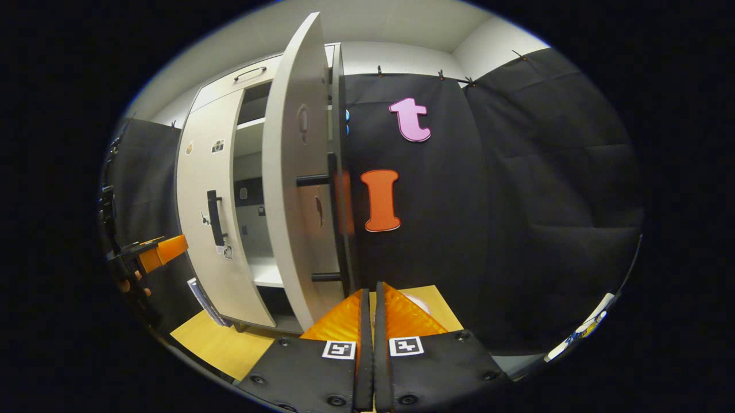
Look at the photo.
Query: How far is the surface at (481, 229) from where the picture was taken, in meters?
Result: Around 0.880m.
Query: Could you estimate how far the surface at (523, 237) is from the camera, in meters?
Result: Around 0.653m.
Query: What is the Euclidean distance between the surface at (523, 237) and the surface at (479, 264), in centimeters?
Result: Around 33.6cm.
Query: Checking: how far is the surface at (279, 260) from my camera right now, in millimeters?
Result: Around 132mm.
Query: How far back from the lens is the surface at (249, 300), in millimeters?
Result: Around 395mm.
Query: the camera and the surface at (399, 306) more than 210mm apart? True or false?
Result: False.
